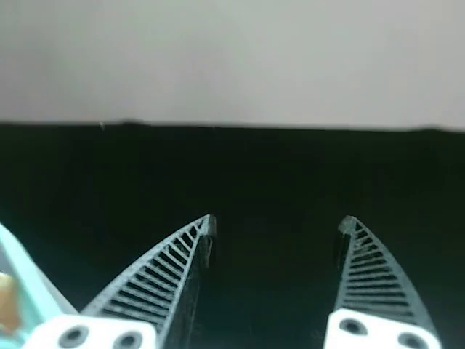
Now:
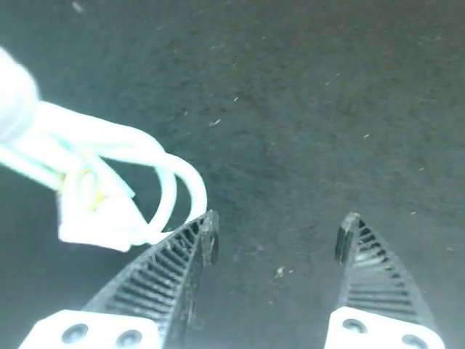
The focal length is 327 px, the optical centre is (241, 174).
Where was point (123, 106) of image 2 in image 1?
hidden
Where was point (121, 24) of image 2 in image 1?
hidden
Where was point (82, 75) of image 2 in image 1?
hidden
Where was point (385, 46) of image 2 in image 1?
hidden
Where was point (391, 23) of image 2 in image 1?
hidden
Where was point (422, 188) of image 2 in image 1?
out of view
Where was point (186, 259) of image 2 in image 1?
on the gripper
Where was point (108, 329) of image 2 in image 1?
on the gripper
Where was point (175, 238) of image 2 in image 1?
on the gripper
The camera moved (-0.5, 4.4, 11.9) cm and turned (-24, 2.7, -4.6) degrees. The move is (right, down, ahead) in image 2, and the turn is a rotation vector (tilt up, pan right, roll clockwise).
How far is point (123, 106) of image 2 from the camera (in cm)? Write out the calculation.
In image 1: hidden, so can't triangulate
Depth ≈ 22.9 cm
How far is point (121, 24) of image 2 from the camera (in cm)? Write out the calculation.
In image 1: hidden, so can't triangulate
Depth ≈ 24.9 cm
